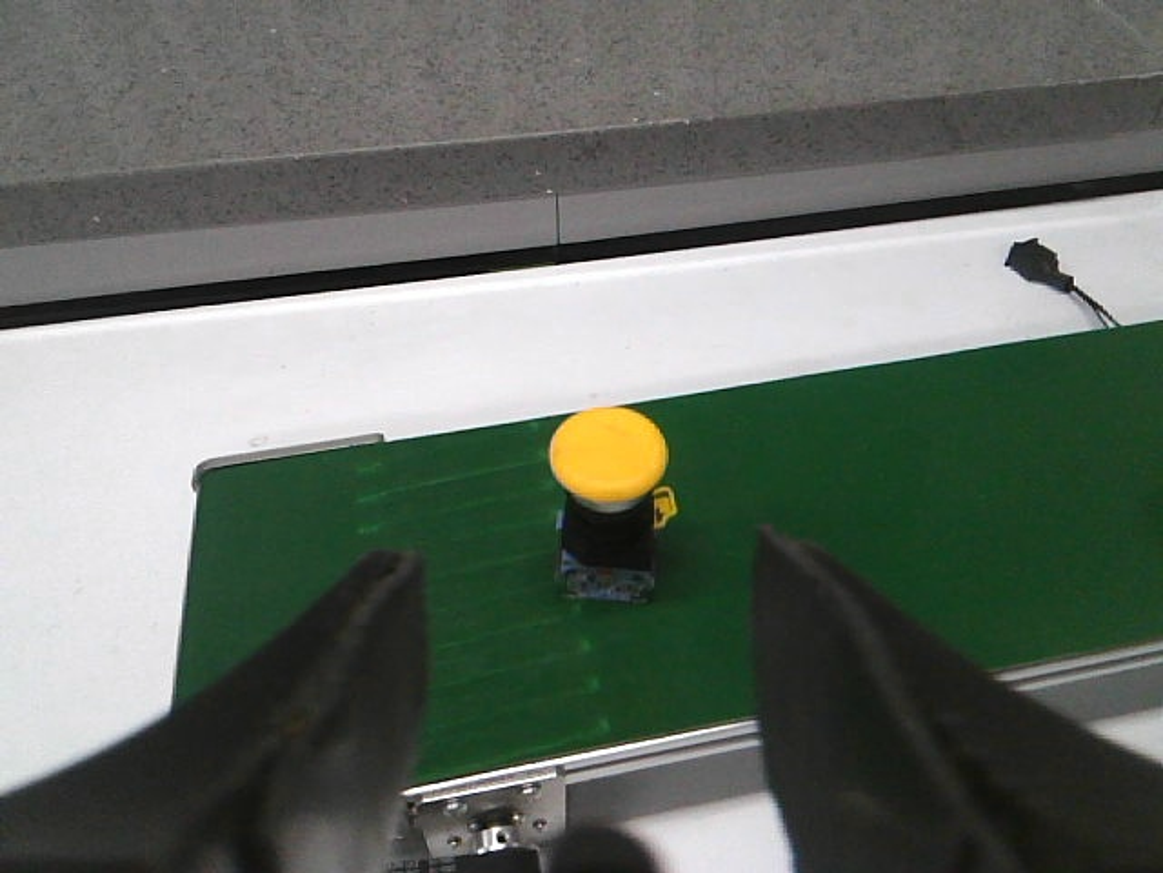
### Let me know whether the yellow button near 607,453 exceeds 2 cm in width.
Yes.

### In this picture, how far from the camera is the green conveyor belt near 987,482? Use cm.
37 cm or so.

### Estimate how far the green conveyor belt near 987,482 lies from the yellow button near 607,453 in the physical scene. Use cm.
Roughly 18 cm in a straight line.

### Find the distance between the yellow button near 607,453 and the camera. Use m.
Looks like 0.29 m.

